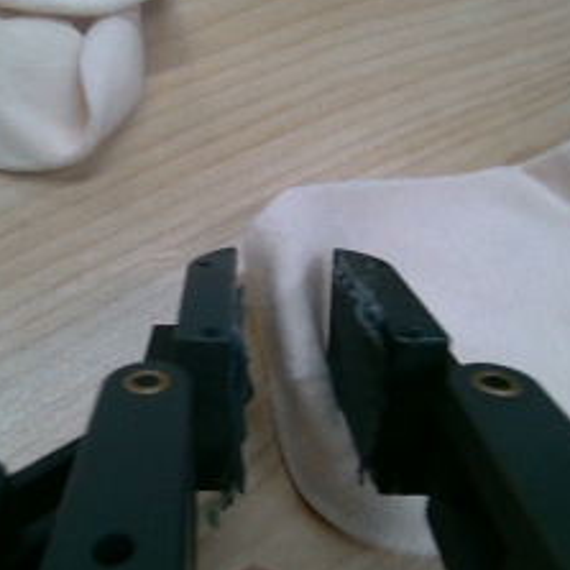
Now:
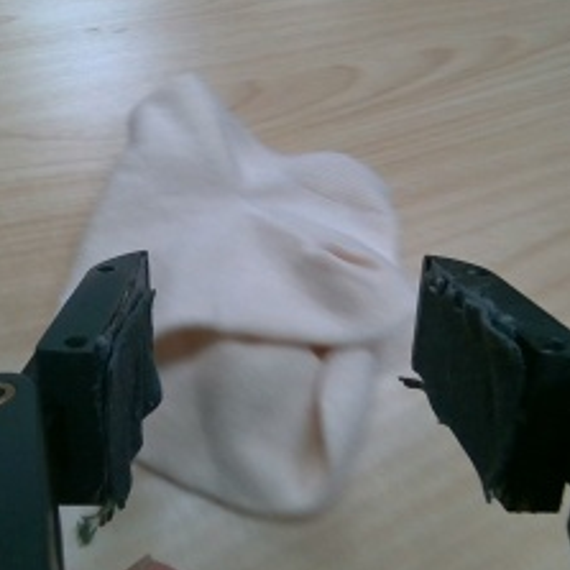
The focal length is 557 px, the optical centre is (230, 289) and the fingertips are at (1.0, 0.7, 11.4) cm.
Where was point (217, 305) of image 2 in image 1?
out of view
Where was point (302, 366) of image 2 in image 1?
[63, 36]
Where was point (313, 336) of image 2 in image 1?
[67, 4]
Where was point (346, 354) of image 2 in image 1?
[103, 21]
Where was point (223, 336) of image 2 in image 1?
out of view
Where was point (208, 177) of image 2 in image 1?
out of view
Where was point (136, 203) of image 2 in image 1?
out of view
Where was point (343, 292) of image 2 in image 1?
out of view
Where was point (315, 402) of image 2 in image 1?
[78, 67]
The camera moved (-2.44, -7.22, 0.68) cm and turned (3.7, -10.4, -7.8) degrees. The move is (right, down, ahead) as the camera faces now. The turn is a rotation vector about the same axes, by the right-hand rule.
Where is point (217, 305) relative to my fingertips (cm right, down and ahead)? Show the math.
Same point in image 1: out of view, so can't triangulate
Depth ≈ 13.0 cm
Right of the camera = (x − centre x) × depth / focal length = (217 − 230) × 13.0 / 557 = -0.3 cm
Down from the camera = (y − centre y) × depth / focal length = (305 − 289) × 13.0 / 557 = 0.4 cm
Offset = (right, down, depth) − fingertips = (-0.3, 0.4, 13.0) − (1.0, 0.7, 11.4) = (-1.3, -0.3, 1.6) cm
Between the fingers? no
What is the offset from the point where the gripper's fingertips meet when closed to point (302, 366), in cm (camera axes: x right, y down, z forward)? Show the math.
Same point in image 1: (63, 36)
Lens distortion: small
Without the rotation = (63, 36) rotated by (-3.7, 10.4, 7.8) degrees = (202, 73)
Shift in y = 73 − 366 = -293 px
Pixels from centre = 73 − 289 = -216 px
Depth = (focal length × move down − pixels from centre × move ahead) / shift = (557 × (-7.22) − (-216) × 0.68) / (-293) = (-4021.54 − (-146.88)) / (-293) = -3874.66 / (-293) = 13.2 cm
Right of the camera = (x − centre x) × depth / focal length = (302 − 230) × 13.2 / 557 = 1.7 cm
Down from the camera = (y − centre y) × depth / focal length = (366 − 289) × 13.2 / 557 = 1.8 cm
Offset = (right, down, depth) − fingertips = (1.7, 1.8, 13.2) − (1.0, 0.7, 11.4) = (0.7, 1.1, 1.8) cm
Between the fingers? maybe
